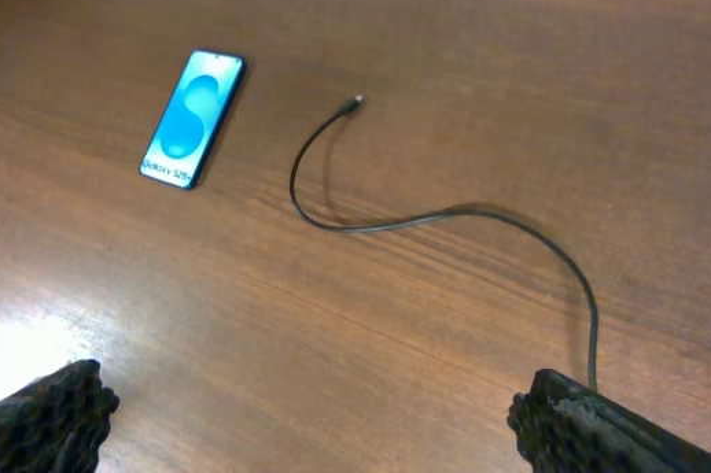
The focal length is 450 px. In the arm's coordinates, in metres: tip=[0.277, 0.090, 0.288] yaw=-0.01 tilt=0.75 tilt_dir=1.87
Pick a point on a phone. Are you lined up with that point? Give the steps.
Phone: pixel (183, 137)
Spot straight below the gripper: (418, 362)
Offset right in the picture ≈ -0.238 m
Offset up in the picture ≈ 0.235 m
Picture right, in the arm's axes = (cos(yaw), sin(yaw)) = (cos(-0.01), sin(-0.01)) = (1.000, -0.010)
Picture up, in the arm's axes = (-sin(yaw), cos(yaw)) = (0.010, 1.000)
Move = offset right · picture right + offset up · picture up = -0.238 · (1.000, -0.010) + 0.235 · (0.010, 1.000) = (-0.236, 0.237) m
Goal = tip + move = (0.277, 0.090) + (-0.236, 0.237) = (0.041, 0.327) m
Length of the move = √((-0.236)² + 0.237²) = 0.334 m
Lined up (within 0.02 m)? 0.334 ≥ 0.02, so no
